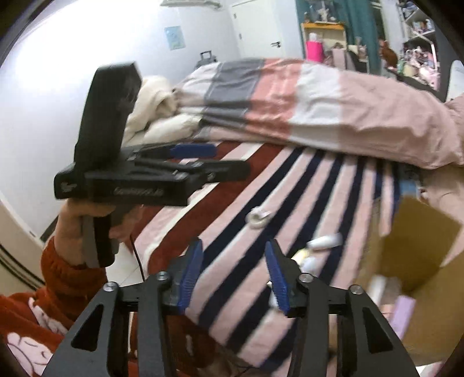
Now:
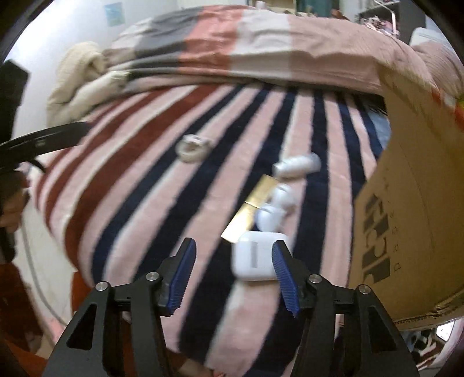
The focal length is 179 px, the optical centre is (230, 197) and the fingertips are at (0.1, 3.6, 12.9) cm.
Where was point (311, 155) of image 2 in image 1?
[336, 234]
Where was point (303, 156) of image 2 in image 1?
[330, 235]
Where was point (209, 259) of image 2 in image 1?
[259, 294]
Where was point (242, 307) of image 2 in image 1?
[271, 323]
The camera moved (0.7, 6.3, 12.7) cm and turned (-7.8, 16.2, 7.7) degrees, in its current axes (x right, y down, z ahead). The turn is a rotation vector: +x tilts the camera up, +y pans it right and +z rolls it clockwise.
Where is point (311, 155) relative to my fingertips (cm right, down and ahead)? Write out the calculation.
In image 1: (336, 234)
Lens distortion: too large to triangulate
Depth ≈ 21.7 cm
Right of the camera ≈ 10.7 cm
Down from the camera ≈ -5.7 cm
From the fingertips = (right, down, depth) − fingertips = (10.7, -5.7, 21.7) − (0.1, 3.6, 12.9) = (10.6, -9.3, 8.8) cm
Would the fingertips close on that exact spot? no
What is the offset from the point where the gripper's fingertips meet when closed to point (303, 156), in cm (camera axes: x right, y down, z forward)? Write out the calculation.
In image 1: (330, 235)
Lens distortion: too large to triangulate
Depth ≈ 21.5 cm
Right of the camera ≈ 9.5 cm
Down from the camera ≈ -5.4 cm
From the fingertips = (right, down, depth) − fingertips = (9.5, -5.4, 21.5) − (0.1, 3.6, 12.9) = (9.4, -9.0, 8.6) cm
Would the fingertips close on that exact spot? no
